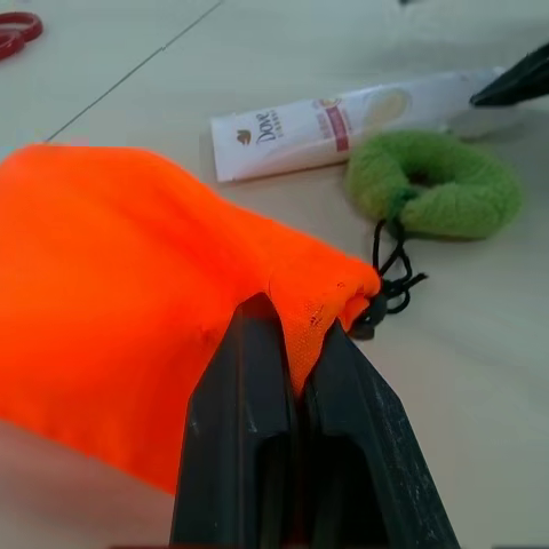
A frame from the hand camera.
Query: I'm wondering whether the green fuzzy tuft is less wide than 97 millimeters. Reply YES or NO.
Result: YES.
Query: What's the camera's distance to the green fuzzy tuft? Tell me briefly.
Result: The z-distance from the camera to the green fuzzy tuft is 186 millimeters.
